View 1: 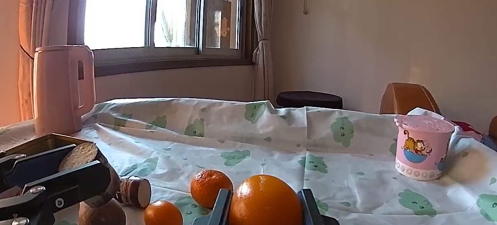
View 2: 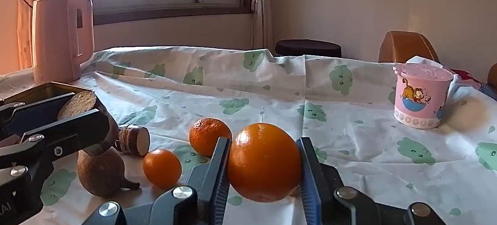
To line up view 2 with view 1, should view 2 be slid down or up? Down.
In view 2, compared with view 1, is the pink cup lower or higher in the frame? Higher.
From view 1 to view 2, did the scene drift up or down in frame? Up.
